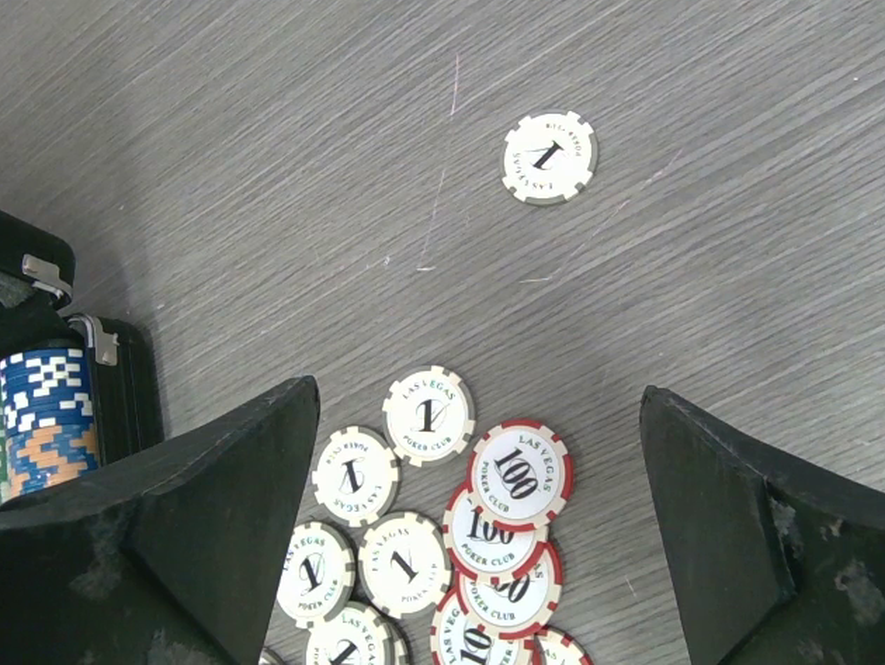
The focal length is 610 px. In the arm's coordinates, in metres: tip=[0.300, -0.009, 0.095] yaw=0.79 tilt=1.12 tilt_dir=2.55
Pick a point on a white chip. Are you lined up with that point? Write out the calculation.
White chip: at (427, 404)
Going straight down, the gripper lands at: (558, 417)
Offset right in the picture ≈ -0.052 m
Offset up in the picture ≈ 0.005 m
Picture right, in the arm's axes = (cos(yaw), sin(yaw)) = (cos(0.79), sin(0.79)) = (0.704, 0.710)
Picture up, in the arm's axes = (-sin(yaw), cos(yaw)) = (-0.710, 0.704)
Move = offset right × picture right + offset up × picture up = -0.052 × (0.704, 0.710) + 0.005 × (-0.710, 0.704) = (-0.040, -0.033) m
Target = tip + move = (0.300, -0.009) + (-0.040, -0.033) = (0.260, -0.042) m
Distance to move = √((-0.040)² + (-0.033)²) = 0.052 m
Lined up (within 0.02 m)? 0.052 ≥ 0.02, so no
